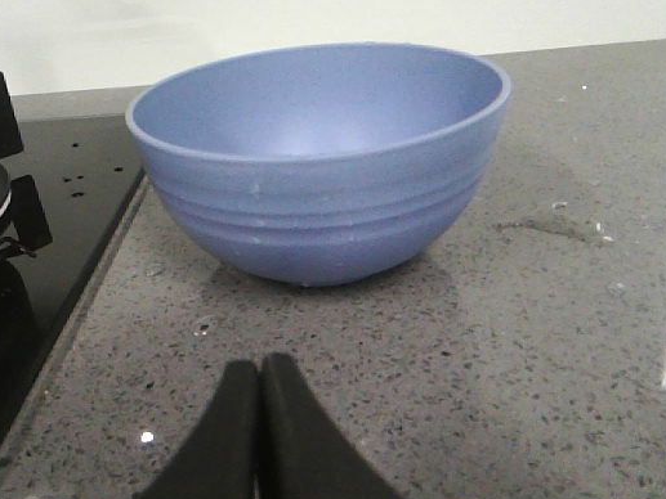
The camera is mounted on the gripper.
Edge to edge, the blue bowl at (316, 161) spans 12.1cm.
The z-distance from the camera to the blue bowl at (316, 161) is 19.0cm.
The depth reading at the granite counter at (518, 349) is 21.7cm.
